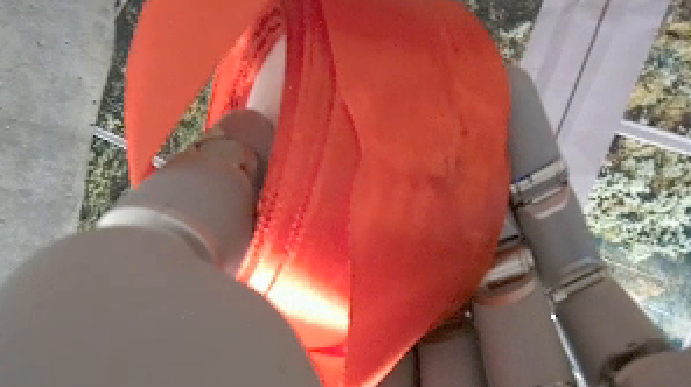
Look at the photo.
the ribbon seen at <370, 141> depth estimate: 10.0 cm
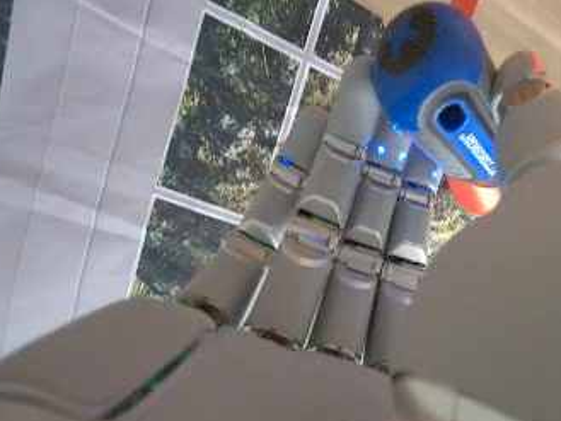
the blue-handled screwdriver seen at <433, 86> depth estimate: 9.6 cm
